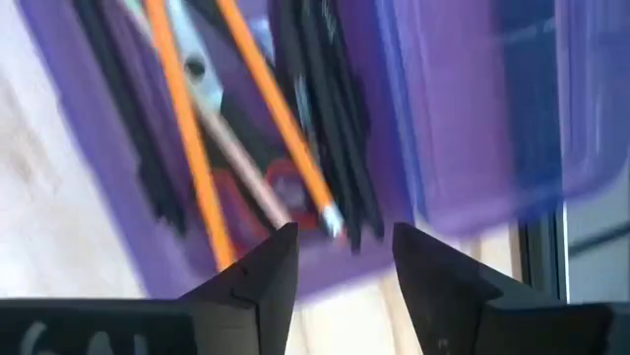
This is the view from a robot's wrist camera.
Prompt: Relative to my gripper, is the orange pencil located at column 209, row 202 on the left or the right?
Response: left

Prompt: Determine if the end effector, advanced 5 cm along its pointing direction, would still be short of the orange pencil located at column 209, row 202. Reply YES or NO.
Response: NO.

